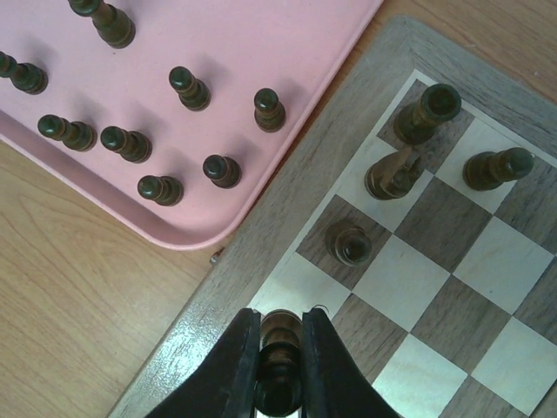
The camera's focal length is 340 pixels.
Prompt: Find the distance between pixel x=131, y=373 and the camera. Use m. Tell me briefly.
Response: Looking through the camera, pixel x=131, y=373 is about 0.178 m away.

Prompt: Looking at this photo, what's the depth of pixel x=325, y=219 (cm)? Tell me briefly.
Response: From where the picture was taken, pixel x=325, y=219 is about 14.8 cm away.

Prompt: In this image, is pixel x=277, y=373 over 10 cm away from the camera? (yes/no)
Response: No.

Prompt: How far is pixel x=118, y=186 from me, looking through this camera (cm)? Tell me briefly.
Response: Measured from the camera, pixel x=118, y=186 is 17.8 cm away.

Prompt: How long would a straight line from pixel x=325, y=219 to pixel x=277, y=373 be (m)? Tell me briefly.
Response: The segment joining pixel x=325, y=219 and pixel x=277, y=373 has a length of 0.079 m.

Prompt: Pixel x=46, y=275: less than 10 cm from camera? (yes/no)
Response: No.

